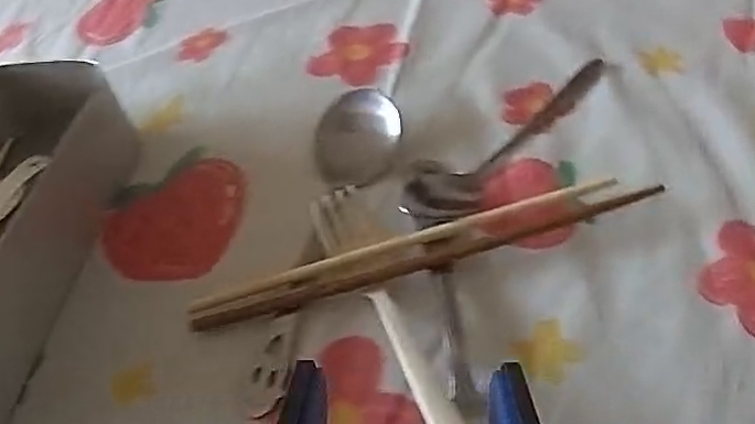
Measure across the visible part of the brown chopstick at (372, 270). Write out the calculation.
Real size ≈ 21.1 cm
Endpoints: (189, 320), (663, 192)
Size in pixels = √((663 - 189)² + (320 - 192)²) = 491 px
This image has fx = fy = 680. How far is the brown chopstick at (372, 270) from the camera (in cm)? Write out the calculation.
Depth = focal length × real size / size in pixels = 680 × 21.1 / 491 = 29.2 cm
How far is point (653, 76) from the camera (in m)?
0.330
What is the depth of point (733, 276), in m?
0.255
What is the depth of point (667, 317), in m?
0.250
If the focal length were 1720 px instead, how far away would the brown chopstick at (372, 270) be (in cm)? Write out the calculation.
Depth = focal length × real size / size in pixels = 1720 × 21.1 / 491 = 73.9 cm
